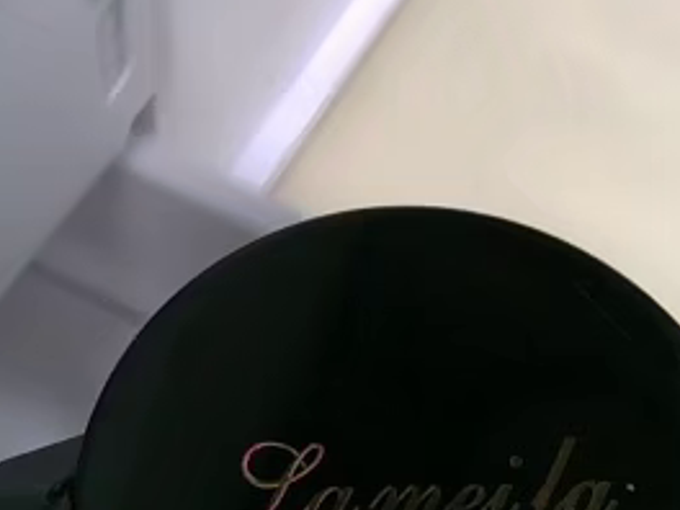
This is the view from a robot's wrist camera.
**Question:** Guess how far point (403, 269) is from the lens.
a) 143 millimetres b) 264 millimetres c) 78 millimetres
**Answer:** c

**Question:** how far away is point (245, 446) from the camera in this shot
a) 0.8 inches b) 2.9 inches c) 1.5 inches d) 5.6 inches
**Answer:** b

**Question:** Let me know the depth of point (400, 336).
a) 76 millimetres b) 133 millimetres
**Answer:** a

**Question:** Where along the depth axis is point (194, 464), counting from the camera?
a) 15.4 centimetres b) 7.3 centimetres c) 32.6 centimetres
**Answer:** b

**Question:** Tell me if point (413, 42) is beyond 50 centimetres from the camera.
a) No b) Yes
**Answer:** a

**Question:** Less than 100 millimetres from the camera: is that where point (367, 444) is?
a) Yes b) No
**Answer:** a

